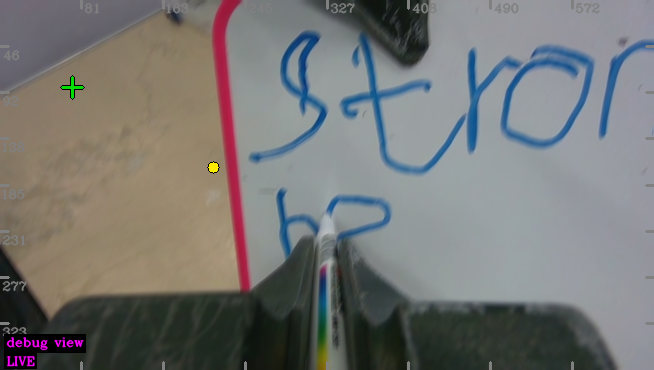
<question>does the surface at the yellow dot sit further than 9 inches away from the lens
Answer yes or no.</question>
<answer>yes</answer>
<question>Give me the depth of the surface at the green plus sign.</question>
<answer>17.7 inches from the camera.</answer>
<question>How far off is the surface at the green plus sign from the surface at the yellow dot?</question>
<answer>10.1 inches or so.</answer>
